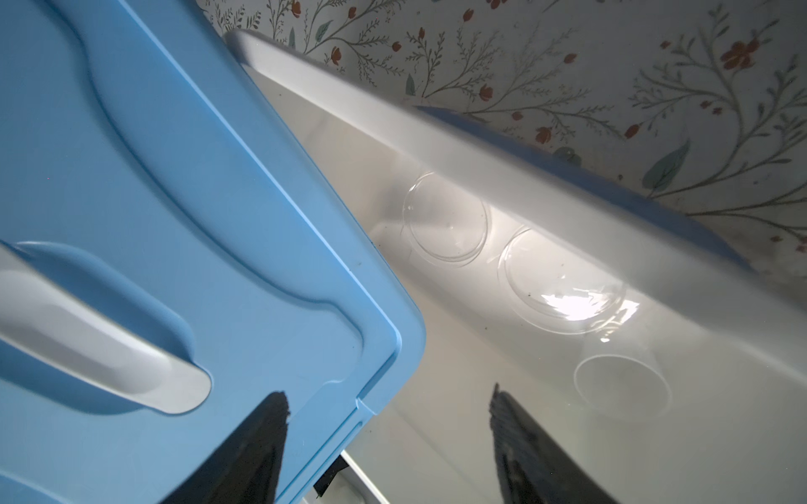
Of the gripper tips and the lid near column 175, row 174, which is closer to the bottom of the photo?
the gripper tips
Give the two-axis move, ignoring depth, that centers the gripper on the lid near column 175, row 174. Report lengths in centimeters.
left 8.0 and up 6.1
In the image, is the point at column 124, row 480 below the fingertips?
yes
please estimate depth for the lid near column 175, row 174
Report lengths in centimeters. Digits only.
10.9
